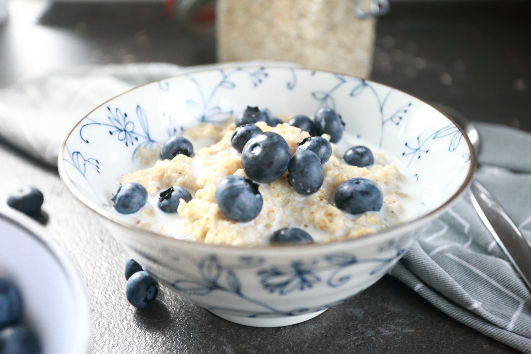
Question: i need the depth for the blueberry at (265, 157)
Use centimeters. Format: JSON
Answer: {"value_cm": 25.4}

Question: The bowl foot at (268, 321) vs the spot at pixel (216, 95), which is nearer the lens? Format: JSON
Answer: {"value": "bowl foot at (268, 321)"}

Question: How long would a straight line from the blueberry at (265, 157) to the bowl foot at (268, 321) be? Use centimeters. Format: JSON
Answer: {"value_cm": 6.0}

Question: Depth estimate for the oatmeal porridge at (271, 194), please. Use centimeters. Format: JSON
Answer: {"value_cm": 26.2}

Question: What's the distance to the spot at pixel (383, 126) from the camera position? Use centimeters. Format: JSON
Answer: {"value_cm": 32.3}

Question: Find the real distance, not the image one, between the spot at pixel (235, 192) and the oatmeal porridge at (271, 194). Use centimeters. Format: JSON
Answer: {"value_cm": 2.4}

Question: So how far is the spot at pixel (216, 95) from the spot at pixel (383, 126)? Use centimeters. Format: JSON
Answer: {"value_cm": 8.2}

Question: Please tell me the depth of the spot at pixel (235, 192) as seen from the camera. Use centimeters. Format: JSON
Answer: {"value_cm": 24.2}

